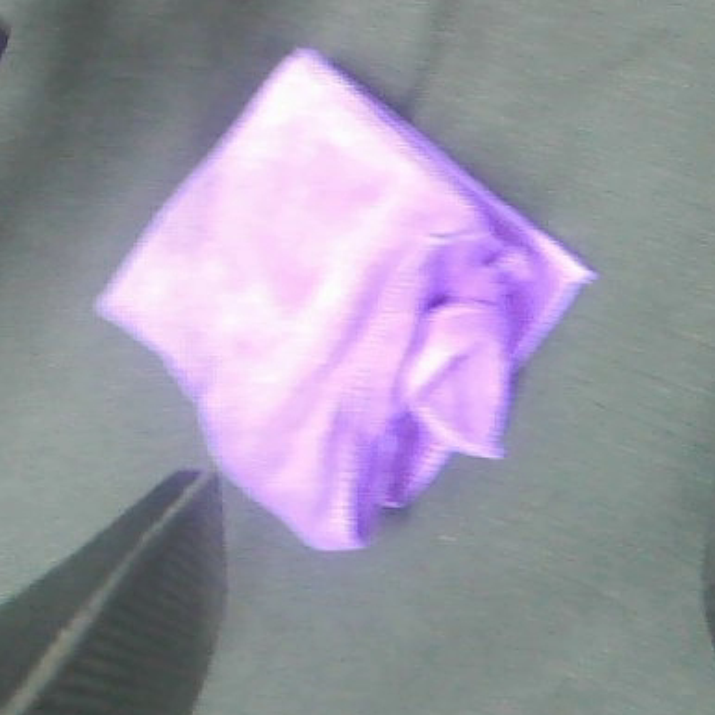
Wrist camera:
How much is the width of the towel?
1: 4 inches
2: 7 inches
2
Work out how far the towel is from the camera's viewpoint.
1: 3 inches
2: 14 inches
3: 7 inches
2
